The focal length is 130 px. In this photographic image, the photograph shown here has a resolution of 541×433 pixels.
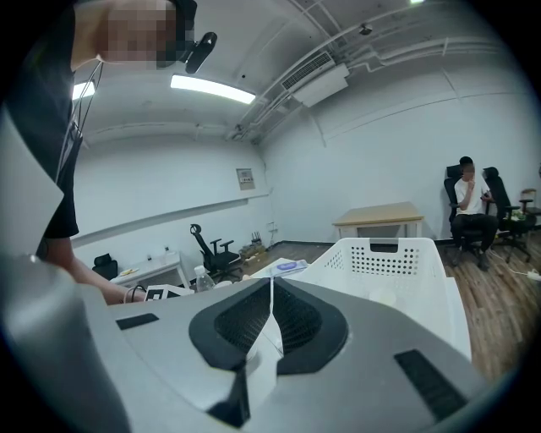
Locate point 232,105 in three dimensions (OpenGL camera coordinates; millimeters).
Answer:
(-788, 2177, -2009)

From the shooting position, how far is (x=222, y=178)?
2701 millimetres

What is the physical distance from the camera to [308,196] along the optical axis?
9.010 feet

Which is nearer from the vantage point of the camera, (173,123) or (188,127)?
(173,123)

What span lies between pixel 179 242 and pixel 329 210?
3.009 metres

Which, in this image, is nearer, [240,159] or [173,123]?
[173,123]

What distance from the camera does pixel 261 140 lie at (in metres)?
3.285

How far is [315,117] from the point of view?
214.6 cm

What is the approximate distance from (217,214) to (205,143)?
163.1 cm

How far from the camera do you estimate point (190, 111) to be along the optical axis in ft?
5.857

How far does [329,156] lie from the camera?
2.206 m

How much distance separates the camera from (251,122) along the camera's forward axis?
8.154 feet

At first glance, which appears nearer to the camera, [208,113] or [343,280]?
[343,280]

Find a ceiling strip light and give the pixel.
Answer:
(211,87)

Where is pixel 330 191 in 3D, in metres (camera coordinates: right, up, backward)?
(1.144, 0.472, -2.376)

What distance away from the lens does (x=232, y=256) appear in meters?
2.149

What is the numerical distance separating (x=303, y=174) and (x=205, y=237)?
2.464 m

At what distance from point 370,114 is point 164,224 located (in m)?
4.083
